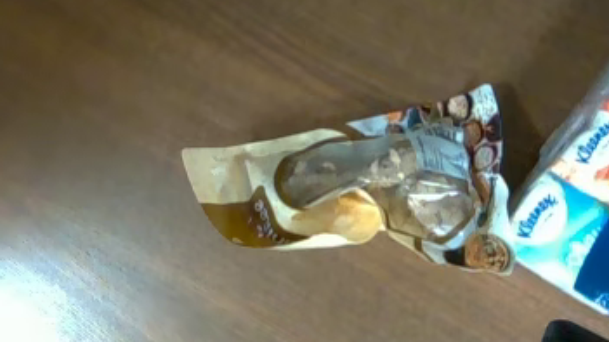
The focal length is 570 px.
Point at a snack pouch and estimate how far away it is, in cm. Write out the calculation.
Location: (394, 174)
Endpoints: (224, 237), (501, 178)
Size in the image = √((501 − 224)² + (237 − 178)²) = 283 px
True size ≈ 18.0 cm
Depth = focal length × true size / size in the image = 570 × 18.0 / 283 = 36.3 cm
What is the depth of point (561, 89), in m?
0.385
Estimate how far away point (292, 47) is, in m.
0.440
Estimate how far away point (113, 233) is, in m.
0.458
